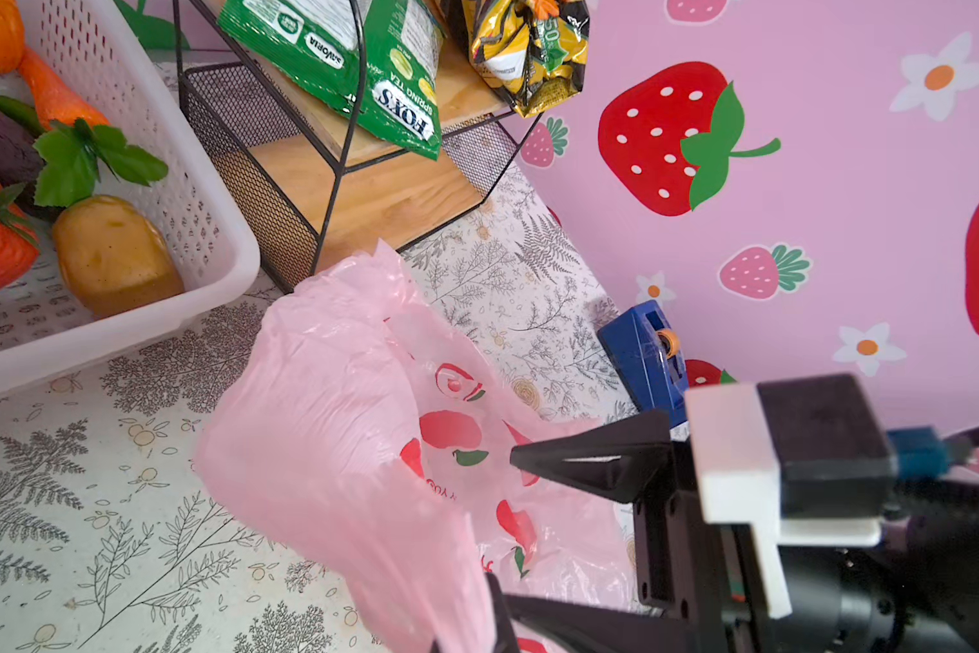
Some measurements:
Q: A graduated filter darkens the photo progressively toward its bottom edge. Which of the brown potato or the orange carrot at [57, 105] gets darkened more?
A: the brown potato
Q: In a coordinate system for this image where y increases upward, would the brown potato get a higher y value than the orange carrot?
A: no
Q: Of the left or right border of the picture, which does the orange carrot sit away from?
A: right
